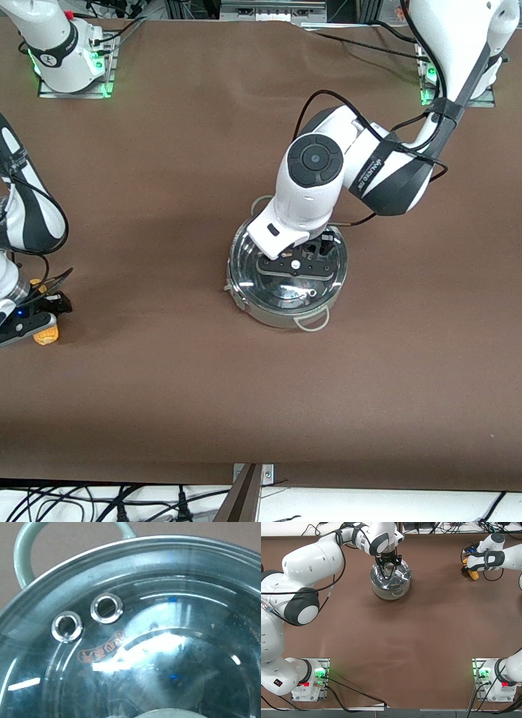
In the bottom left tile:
The lid at (172, 659) and the surface at (10, 643) sit about 8.4 centimetres from each other.
The lid at (172, 659) lies at roughly 16.7 centimetres from the camera.
Between the surface at (10, 643) and the surface at (225, 620), the one lying at greater depth is the surface at (10, 643).
Out of the surface at (38, 570) and the surface at (161, 648), closest to the camera is the surface at (161, 648).
Seen from the camera, the surface at (55, 596) lies at a depth of 17.0 centimetres.
A string stretched from the surface at (38, 570) to the surface at (225, 620) would measure 21.7 centimetres.
